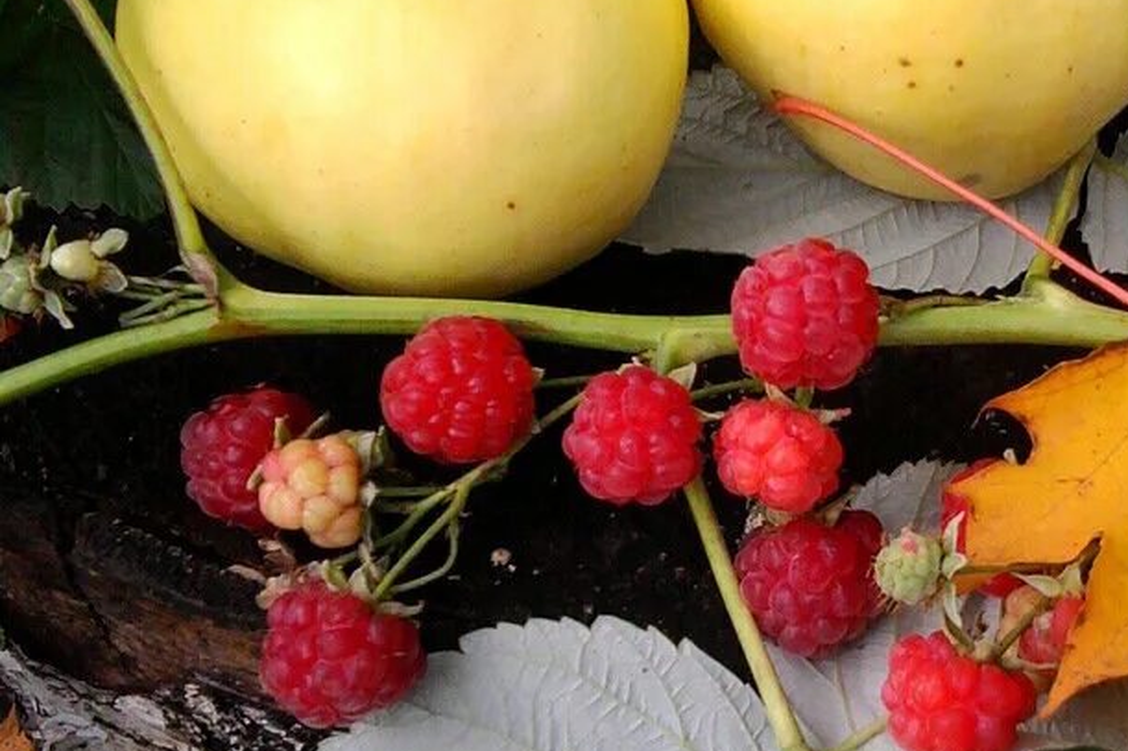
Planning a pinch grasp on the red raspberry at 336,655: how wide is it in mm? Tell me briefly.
19 millimetres, roughly.
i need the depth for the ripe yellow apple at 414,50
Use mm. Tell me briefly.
Depth: 364 millimetres.
